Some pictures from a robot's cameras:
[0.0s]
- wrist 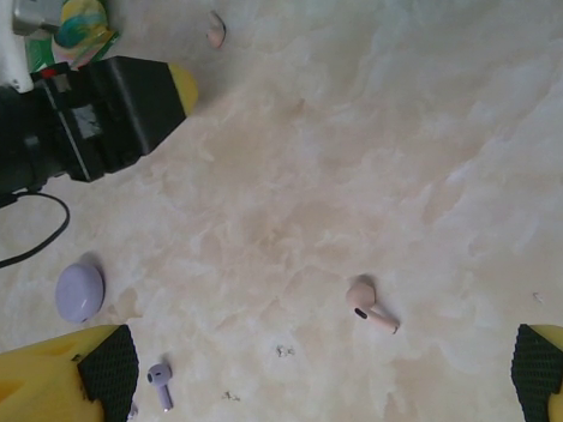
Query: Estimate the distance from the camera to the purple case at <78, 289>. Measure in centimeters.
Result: Depth: 38.2 cm.
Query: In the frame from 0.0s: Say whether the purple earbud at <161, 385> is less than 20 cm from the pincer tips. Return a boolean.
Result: False
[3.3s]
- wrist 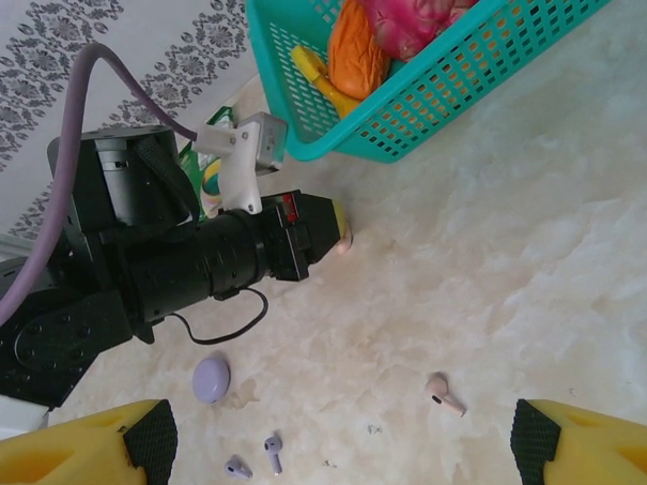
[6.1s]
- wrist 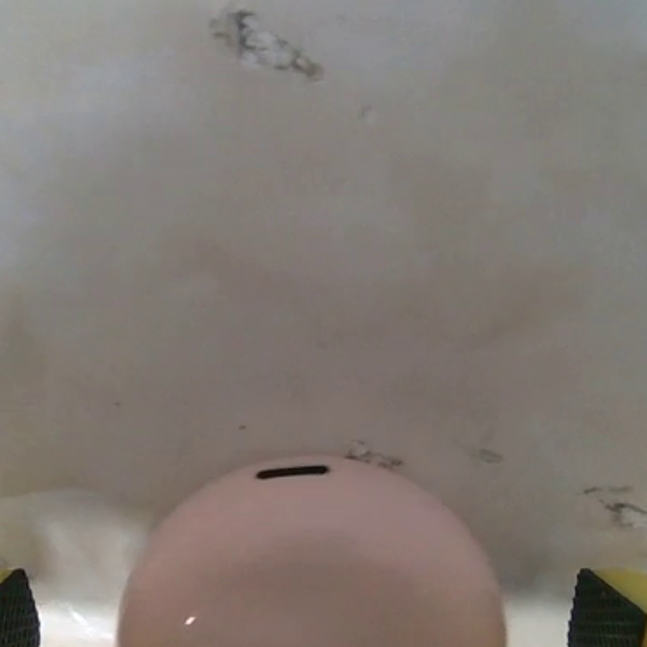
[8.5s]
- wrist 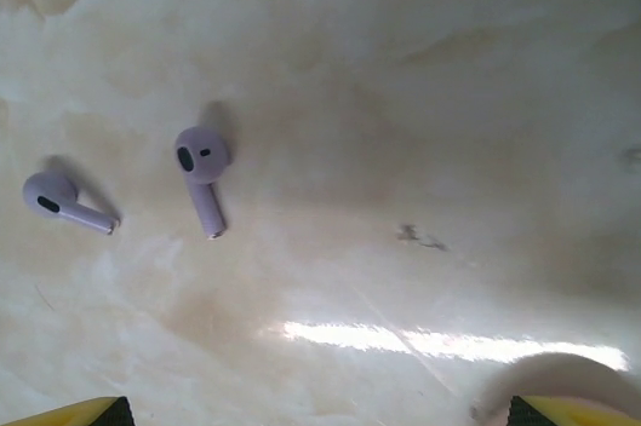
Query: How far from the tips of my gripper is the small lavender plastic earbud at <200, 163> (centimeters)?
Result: The gap is 7.3 cm.
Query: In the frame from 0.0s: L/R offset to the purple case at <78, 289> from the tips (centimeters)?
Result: Approximately 19.9 cm left.
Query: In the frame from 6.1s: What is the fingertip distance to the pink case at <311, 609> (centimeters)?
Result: Something like 1.5 cm.
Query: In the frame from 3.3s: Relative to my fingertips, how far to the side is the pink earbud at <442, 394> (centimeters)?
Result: It's 7.3 cm right.
